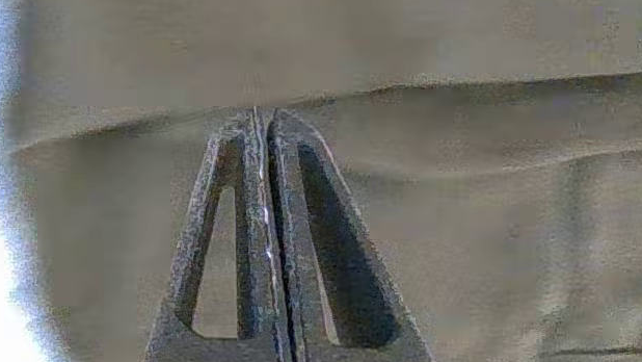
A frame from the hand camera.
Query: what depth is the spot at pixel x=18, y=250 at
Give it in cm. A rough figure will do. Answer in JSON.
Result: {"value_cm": 25}
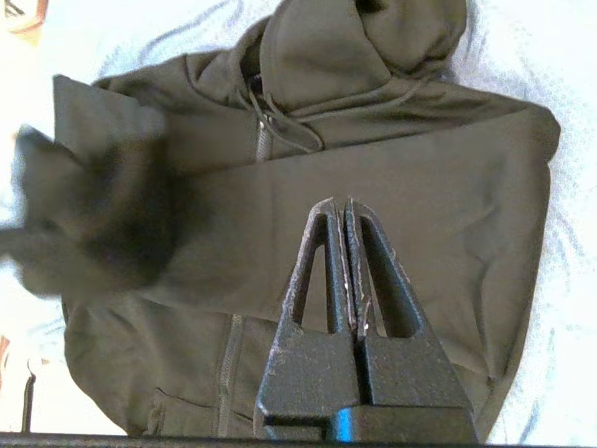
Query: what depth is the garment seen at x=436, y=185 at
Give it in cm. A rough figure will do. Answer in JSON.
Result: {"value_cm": 37}
